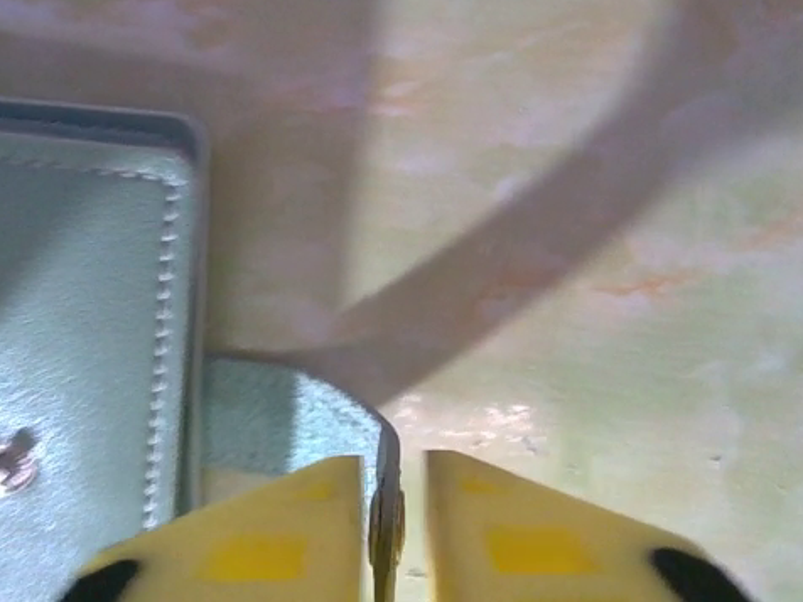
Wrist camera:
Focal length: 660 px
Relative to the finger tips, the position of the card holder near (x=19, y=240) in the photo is higher.
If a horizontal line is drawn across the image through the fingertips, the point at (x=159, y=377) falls above it.
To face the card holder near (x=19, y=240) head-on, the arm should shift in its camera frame up.
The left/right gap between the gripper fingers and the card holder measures 53 mm to the left.
